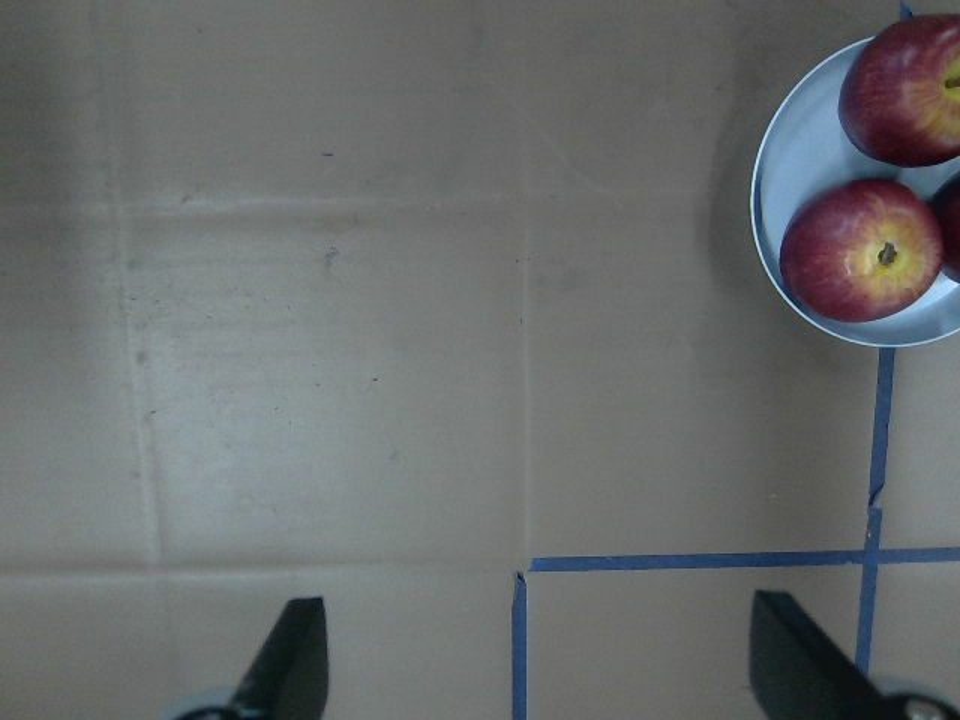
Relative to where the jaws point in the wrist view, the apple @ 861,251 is 9.4 centimetres up.
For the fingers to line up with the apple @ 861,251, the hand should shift 18.5 centimetres right.
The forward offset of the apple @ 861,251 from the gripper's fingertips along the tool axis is 21.8 centimetres.
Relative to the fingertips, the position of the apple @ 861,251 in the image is higher.
